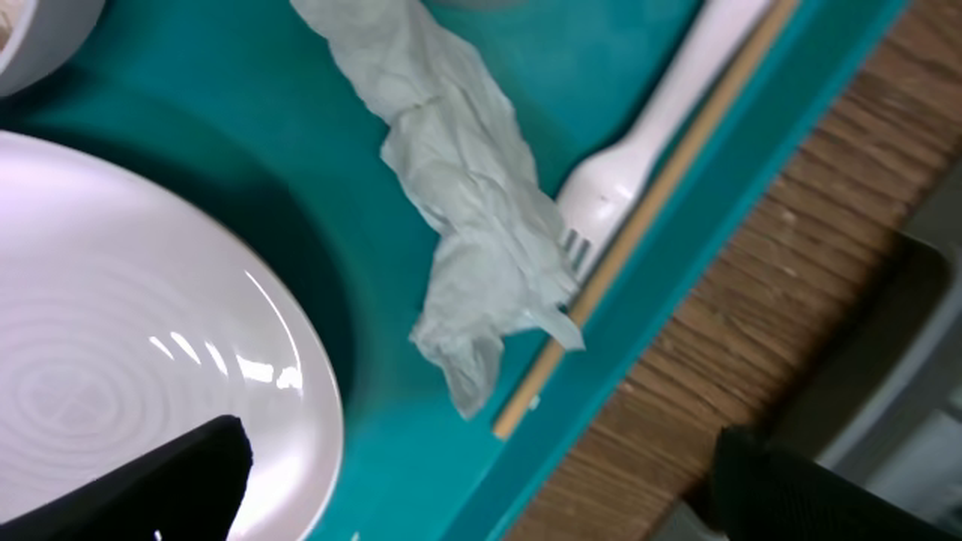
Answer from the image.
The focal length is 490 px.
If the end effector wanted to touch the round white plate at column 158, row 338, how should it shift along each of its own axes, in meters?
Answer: left: 0.110, down: 0.021, forward: 0.067
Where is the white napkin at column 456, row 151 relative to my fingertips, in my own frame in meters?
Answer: left: 0.007, up: 0.043, forward: 0.064
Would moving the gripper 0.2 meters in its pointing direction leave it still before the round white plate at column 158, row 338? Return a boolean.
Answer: false
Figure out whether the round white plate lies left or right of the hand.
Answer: left
